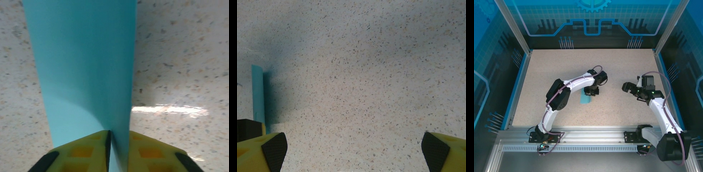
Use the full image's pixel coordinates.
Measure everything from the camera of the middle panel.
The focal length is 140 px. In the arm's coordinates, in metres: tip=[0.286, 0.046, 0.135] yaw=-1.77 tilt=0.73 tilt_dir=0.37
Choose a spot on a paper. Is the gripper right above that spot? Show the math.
Paper: pixel (258, 95)
Spot straight below the gripper: (391, 120)
Offset right in the picture ≈ -0.274 m
Offset up in the picture ≈ 0.046 m
Picture right, in the arm's axes = (cos(yaw), sin(yaw)) = (cos(-1.77), sin(-1.77)) = (-0.198, -0.980)
Picture up, in the arm's axes = (-sin(yaw), cos(yaw)) = (0.980, -0.198)
Move = offset right × picture right + offset up × picture up = -0.274 × (-0.198, -0.980) + 0.046 × (0.980, -0.198) = (0.099, 0.259) m
Goal = tip + move = (0.286, 0.046) + (0.099, 0.259) = (0.385, 0.305) m
Distance to move = √(0.099² + 0.259²) = 0.277 m
Lined up (within 0.02 m)? 0.277 ≥ 0.02, so no
